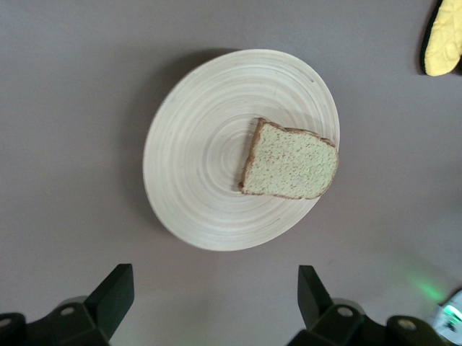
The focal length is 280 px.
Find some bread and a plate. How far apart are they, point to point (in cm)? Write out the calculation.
Bread: pixel (291, 163), depth ~ 43.0 cm
Plate: pixel (203, 126), depth ~ 37.8 cm
Difference in the image plane ~ 13.8 cm
Depth difference = 43.0 - 37.8 = 5.2 cm
Straight-line distance = sqrt(difference in the image plane**2 + depth difference**2) = sqrt(13.8**2 + 5.2**2) = 14.7 cm
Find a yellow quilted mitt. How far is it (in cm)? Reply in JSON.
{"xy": [442, 46], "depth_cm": 47.6}
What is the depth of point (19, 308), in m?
0.402
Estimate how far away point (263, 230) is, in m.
0.475
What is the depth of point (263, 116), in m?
0.409
